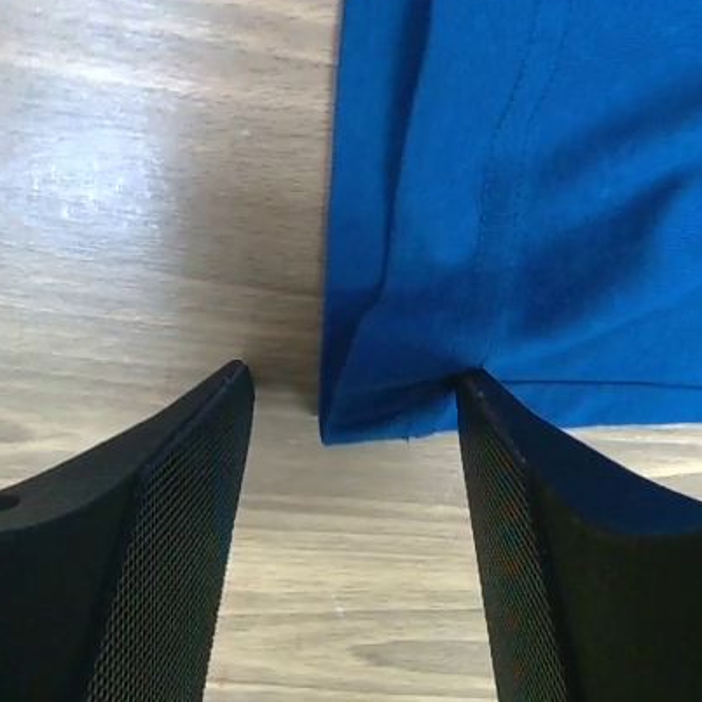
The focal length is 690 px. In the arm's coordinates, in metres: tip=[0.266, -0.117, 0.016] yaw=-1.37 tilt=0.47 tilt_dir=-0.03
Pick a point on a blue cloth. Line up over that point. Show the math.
Blue cloth: at (631, 173)
Going straight down, the gripper lands at: (348, 376)
Gap right in the image ~ 0.059 m
Gap up in the image ~ 0.043 m
Image right, in the arm's axes = (cos(yaw), sin(yaw)) = (cos(-1.37), sin(-1.37)) = (0.199, -0.980)
Image up, in the arm's axes = (-sin(yaw), cos(yaw)) = (0.980, 0.199)
Move = gap right * image right + gap up * image up = 0.059 * (0.199, -0.980) + 0.043 * (0.980, 0.199) = (0.054, -0.049) m
New position = tip + move = (0.266, -0.117) + (0.054, -0.049) = (0.320, -0.166) m
Length of the move = sqrt(0.054**2 + (-0.049)**2) = 0.073 m
Lined up before moving (within 0.02 m)? 0.073 >= 0.02, so no
